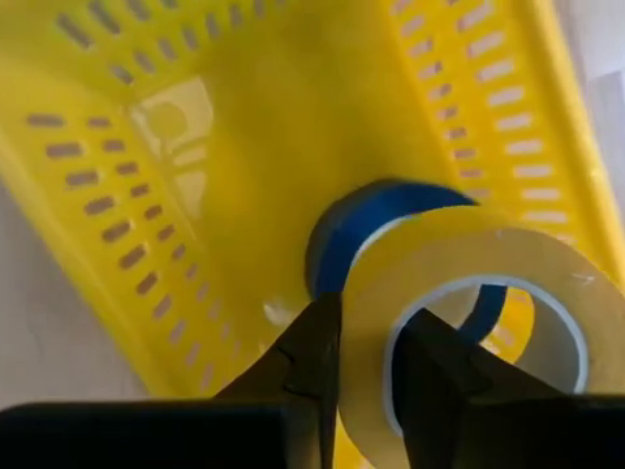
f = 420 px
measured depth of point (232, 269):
5.6 inches
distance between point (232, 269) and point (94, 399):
2.6 inches
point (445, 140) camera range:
5.5 inches
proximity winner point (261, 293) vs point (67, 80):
Point (67, 80)
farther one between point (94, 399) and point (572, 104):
Point (94, 399)
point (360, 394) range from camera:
3.3 inches
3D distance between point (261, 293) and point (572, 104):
4.1 inches
